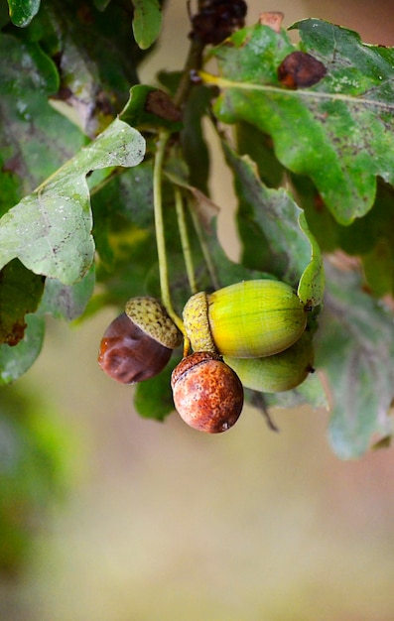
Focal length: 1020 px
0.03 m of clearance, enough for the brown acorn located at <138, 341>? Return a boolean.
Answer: True
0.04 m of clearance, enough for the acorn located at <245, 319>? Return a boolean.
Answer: True
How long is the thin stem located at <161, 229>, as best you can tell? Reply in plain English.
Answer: The real-world length of the thin stem located at <161, 229> comes to approximately 0.049 m.
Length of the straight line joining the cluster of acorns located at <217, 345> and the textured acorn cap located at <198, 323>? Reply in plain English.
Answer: The actual distance between the cluster of acorns located at <217, 345> and the textured acorn cap located at <198, 323> is close to 0.007 m.
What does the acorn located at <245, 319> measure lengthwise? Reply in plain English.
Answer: Judging from the image, the acorn located at <245, 319> is about 0.027 m long.
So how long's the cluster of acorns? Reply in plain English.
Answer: The true length of the cluster of acorns, not its pixel size, is 0.047 m.
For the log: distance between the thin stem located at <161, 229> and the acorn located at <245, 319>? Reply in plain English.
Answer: The direct distance between the thin stem located at <161, 229> and the acorn located at <245, 319> works out to 0.038 m.
